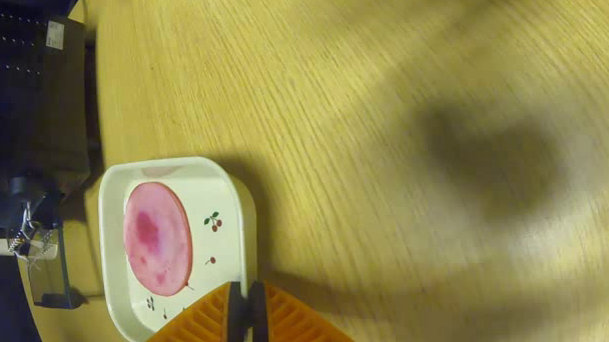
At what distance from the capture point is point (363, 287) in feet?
0.50

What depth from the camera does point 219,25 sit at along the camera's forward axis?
0.676ft

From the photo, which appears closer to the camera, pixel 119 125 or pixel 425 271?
pixel 425 271

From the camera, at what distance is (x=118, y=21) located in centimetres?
30.1

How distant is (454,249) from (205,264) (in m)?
0.13

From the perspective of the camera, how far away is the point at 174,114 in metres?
0.23

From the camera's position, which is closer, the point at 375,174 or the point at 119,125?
the point at 375,174

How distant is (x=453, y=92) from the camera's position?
0.430ft

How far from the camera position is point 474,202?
0.13m

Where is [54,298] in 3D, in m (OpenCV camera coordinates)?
(-0.308, 0.199, 0.300)

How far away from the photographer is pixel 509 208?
0.12 metres

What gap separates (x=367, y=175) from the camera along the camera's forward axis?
6.00 inches

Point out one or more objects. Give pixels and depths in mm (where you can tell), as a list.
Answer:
- black toaster oven (10, 103): 203 mm
- white square plate (225, 203)
- wooden table (396, 83): 145 mm

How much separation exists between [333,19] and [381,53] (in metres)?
0.04

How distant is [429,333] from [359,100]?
0.441 ft

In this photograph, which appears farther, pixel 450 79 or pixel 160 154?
pixel 160 154

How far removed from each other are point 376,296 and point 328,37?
0.504ft

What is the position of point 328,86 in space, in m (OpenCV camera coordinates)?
(0.013, -0.049, 0.164)
